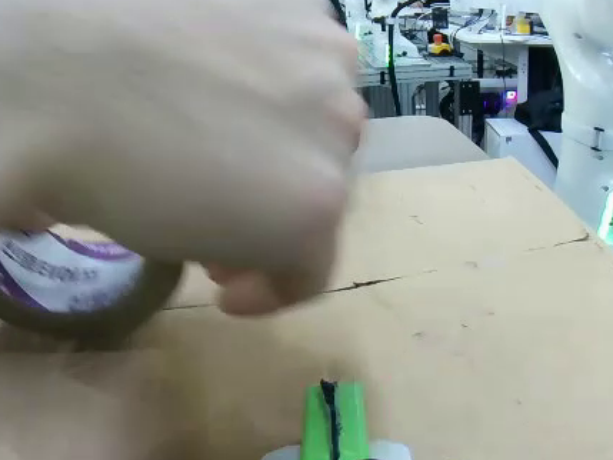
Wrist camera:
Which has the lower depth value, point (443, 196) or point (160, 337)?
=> Point (160, 337)
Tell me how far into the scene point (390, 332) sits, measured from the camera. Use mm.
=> 205 millimetres
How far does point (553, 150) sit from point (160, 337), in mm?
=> 1910 millimetres
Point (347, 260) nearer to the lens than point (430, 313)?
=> No
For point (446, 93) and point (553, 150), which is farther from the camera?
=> Point (446, 93)
